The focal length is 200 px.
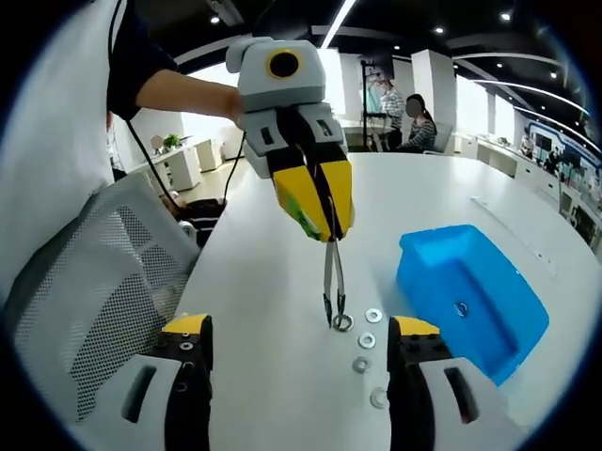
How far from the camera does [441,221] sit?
28.3 centimetres

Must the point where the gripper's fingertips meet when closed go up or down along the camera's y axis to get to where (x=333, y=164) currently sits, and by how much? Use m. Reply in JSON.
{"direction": "up", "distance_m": 0.102}

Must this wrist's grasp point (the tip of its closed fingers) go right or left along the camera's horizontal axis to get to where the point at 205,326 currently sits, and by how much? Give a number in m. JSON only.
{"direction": "left", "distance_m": 0.075}

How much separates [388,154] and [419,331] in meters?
0.745

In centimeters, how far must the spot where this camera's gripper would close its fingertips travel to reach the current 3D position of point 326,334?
4.6

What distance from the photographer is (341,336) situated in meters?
0.152

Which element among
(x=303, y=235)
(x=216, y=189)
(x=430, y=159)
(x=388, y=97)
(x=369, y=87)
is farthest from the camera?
(x=216, y=189)

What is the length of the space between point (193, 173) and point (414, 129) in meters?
3.332

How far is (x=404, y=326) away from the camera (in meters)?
0.118

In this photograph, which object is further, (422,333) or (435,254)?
(435,254)

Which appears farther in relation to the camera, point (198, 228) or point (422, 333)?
point (198, 228)

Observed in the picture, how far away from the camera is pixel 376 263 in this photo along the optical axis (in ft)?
0.734

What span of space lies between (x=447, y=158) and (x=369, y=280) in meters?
0.847

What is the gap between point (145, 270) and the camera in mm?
197

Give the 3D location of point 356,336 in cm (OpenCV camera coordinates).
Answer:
(4.8, 9.3, 15.0)

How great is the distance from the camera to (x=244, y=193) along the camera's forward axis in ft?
1.469

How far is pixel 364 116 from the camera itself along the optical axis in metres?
1.616

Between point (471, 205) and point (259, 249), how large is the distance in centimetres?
44.8

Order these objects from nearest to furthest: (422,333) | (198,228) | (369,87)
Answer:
1. (422,333)
2. (198,228)
3. (369,87)

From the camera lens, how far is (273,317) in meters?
0.175

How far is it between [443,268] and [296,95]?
0.245m

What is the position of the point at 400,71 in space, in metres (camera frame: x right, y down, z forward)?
(2.195, -3.525, 2.972)

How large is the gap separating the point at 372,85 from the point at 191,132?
3.944 meters

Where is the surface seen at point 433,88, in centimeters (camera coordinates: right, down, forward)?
(256.6, -275.6, 249.8)

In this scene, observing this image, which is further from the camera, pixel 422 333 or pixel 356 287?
pixel 356 287

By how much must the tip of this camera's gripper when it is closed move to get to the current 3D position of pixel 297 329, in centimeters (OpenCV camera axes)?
(-0.8, 2.8, 3.7)

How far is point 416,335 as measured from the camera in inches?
4.08
